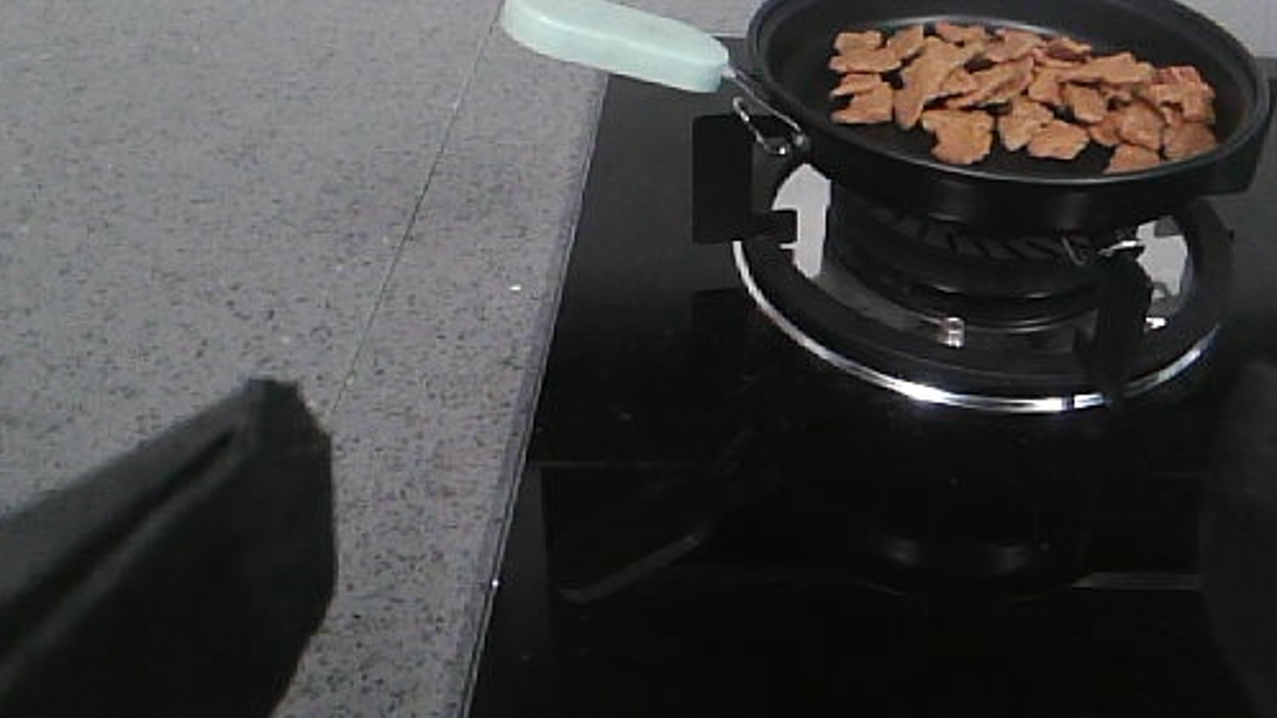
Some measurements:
(1) Does the part of the frying pan @ (1014, 191) lie within pixel columns width / 2 to width?
Solution: Yes
(2) If the frying pan @ (1014, 191) slid sideways at a constant speed, which way, right or left, would get it out of the photo sooner?
Solution: Right
